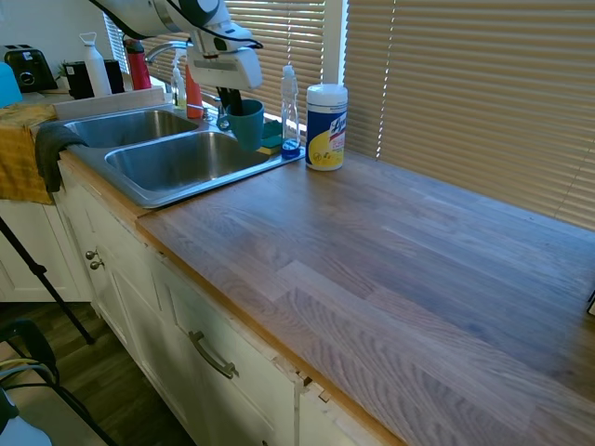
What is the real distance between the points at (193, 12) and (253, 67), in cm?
15.0
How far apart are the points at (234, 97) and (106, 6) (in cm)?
28.1
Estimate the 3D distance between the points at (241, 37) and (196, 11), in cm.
10.7
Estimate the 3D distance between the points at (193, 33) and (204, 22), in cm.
8.8
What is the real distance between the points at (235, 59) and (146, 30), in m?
0.159
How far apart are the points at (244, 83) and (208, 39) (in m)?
0.100
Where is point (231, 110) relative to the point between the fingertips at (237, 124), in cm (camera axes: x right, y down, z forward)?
-0.7, -2.1, -3.6
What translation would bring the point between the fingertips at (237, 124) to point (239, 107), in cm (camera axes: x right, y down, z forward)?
0.9, -2.9, -3.2
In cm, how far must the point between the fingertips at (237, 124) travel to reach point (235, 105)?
5.3
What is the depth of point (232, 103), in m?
0.806
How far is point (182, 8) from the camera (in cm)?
58.8
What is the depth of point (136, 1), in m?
0.598
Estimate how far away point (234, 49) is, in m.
0.690
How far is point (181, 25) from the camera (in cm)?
61.8
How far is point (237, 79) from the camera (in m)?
0.738
